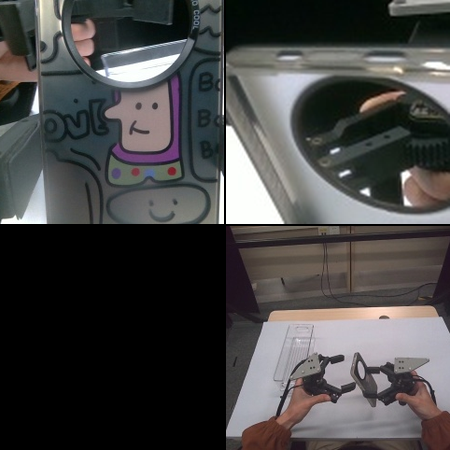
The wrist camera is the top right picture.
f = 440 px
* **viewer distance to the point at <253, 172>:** 45.9 centimeters
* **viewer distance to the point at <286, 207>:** 15.5 centimeters
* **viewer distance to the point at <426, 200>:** 23.9 centimeters
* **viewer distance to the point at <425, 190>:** 23.3 centimeters
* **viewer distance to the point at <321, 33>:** 132.2 centimeters
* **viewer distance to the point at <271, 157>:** 14.0 centimeters
